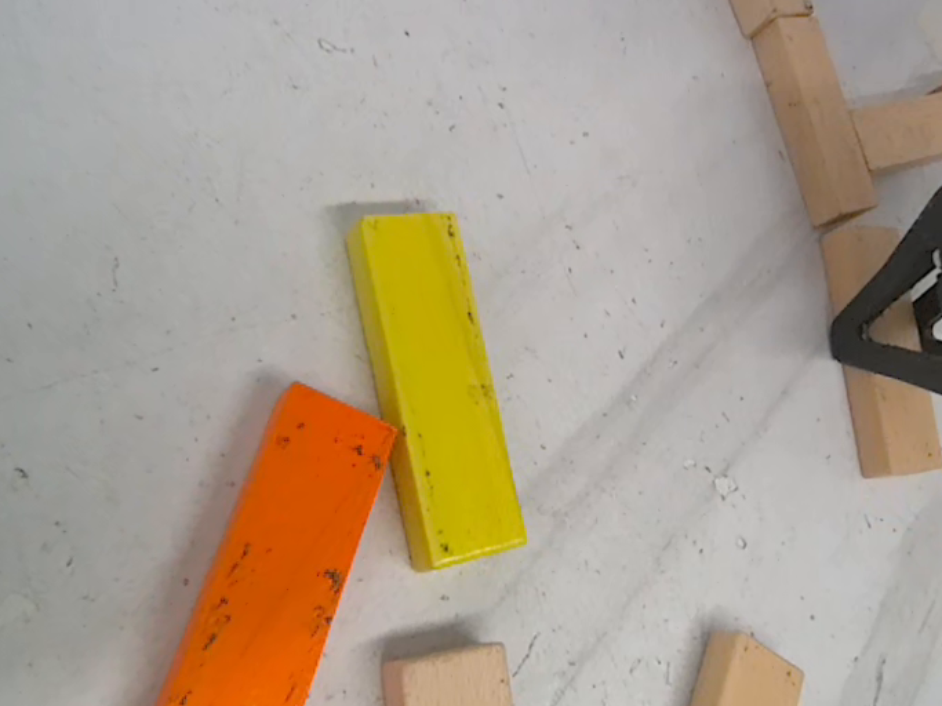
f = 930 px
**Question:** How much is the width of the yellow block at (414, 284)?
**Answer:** ~3.1 cm

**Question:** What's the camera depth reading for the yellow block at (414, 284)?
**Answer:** ~24.8 cm

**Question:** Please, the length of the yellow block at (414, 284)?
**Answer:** ~8.7 cm

